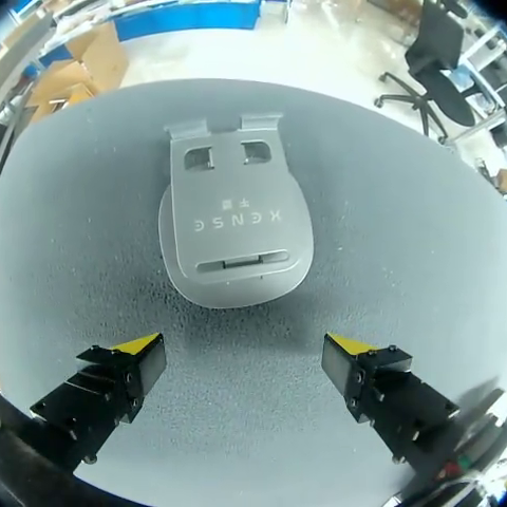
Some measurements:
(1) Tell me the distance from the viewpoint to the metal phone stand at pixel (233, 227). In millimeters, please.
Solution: 101 mm
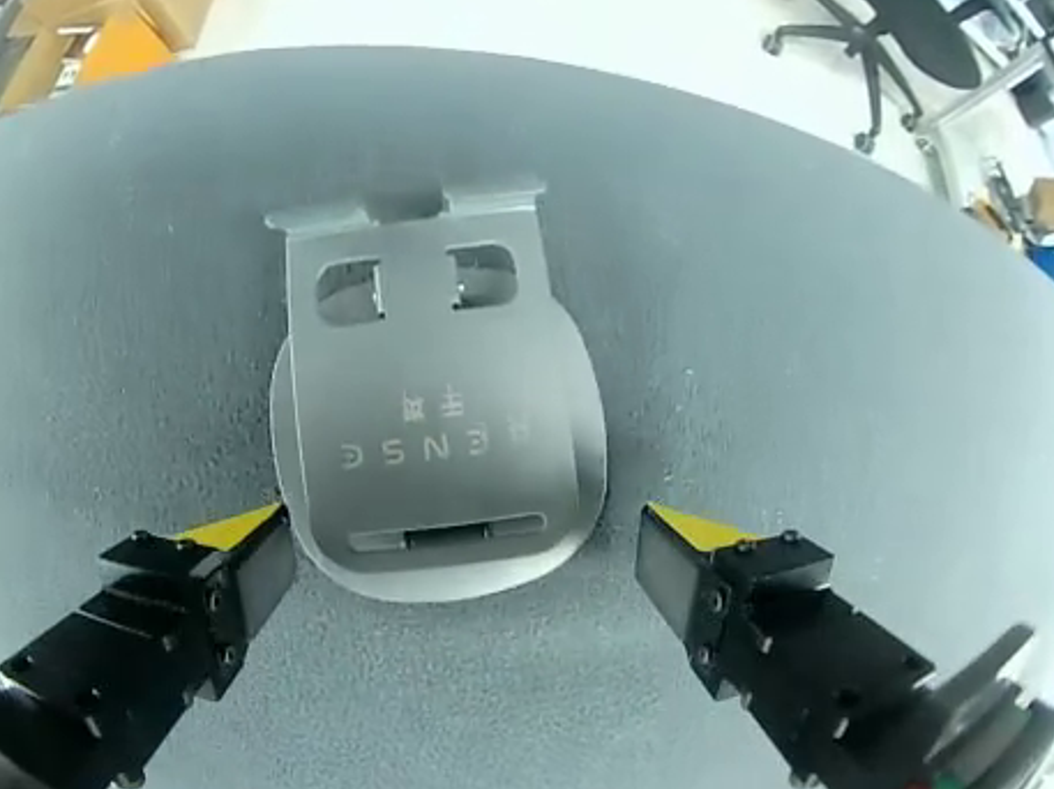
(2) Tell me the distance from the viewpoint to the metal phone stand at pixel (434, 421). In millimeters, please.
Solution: 101 mm
